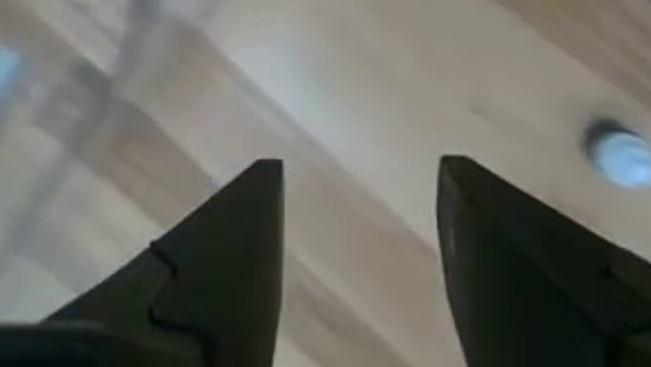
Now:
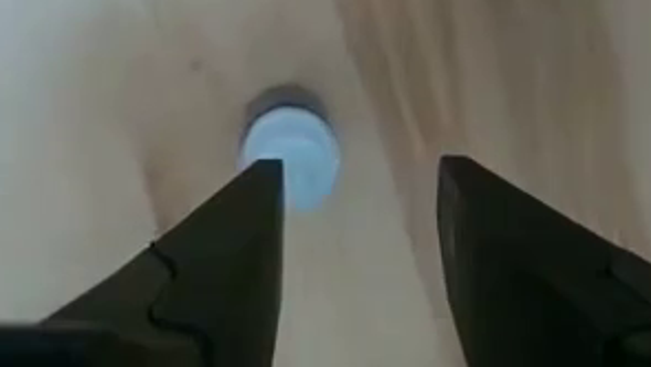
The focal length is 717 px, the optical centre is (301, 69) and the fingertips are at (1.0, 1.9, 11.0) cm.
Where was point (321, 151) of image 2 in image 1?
[644, 150]
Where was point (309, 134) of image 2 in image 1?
[631, 144]
